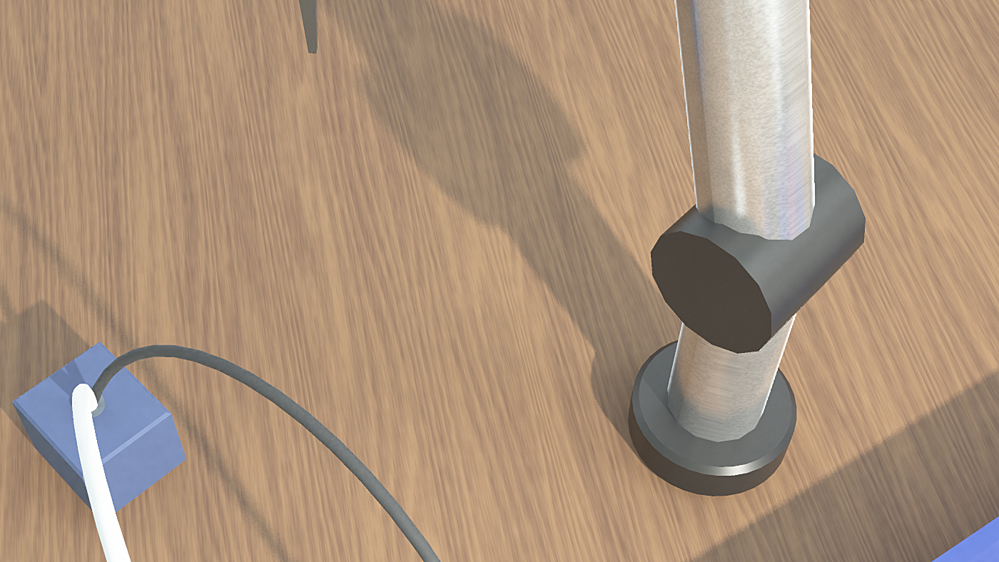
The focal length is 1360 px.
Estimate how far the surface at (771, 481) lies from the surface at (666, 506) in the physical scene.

Roughly 3 in.

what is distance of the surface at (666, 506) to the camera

That's 34 in.

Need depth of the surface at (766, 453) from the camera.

Around 34 in.

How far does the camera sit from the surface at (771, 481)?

35 in.

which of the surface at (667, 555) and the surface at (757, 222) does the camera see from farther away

The surface at (667, 555).

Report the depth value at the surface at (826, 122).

Estimated at 43 in.

